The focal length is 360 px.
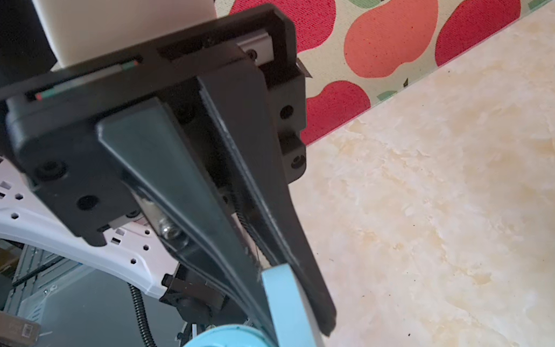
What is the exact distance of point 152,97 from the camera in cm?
11.5

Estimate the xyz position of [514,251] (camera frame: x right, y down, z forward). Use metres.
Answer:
(0.285, 0.086, 0.388)

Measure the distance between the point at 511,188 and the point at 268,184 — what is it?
1.480ft

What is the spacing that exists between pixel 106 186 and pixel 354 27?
60.9 centimetres

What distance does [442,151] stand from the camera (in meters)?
0.533

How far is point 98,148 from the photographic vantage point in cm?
11.6

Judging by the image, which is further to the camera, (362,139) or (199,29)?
(362,139)

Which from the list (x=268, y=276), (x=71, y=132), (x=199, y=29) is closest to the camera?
(x=268, y=276)

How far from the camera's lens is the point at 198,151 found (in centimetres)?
12.7

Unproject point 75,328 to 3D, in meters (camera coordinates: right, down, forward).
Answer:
(-0.364, 0.269, 0.698)

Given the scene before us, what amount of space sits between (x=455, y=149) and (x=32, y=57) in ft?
1.667

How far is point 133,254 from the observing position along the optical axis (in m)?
0.409

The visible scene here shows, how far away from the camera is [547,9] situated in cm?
61.1

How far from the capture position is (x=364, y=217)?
52.9 cm

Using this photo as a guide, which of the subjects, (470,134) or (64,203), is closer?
(64,203)

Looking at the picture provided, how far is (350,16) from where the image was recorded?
0.641 m

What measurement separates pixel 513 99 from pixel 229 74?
56.6cm

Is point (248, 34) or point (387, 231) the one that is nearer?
point (248, 34)

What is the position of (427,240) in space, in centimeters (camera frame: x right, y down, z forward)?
(20.2, 8.4, 45.4)

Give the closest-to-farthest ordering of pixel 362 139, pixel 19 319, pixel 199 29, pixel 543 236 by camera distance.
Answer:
pixel 199 29, pixel 543 236, pixel 362 139, pixel 19 319

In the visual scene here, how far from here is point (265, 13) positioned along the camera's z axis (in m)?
0.142

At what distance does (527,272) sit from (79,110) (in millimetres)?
441

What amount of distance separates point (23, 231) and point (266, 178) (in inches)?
13.62
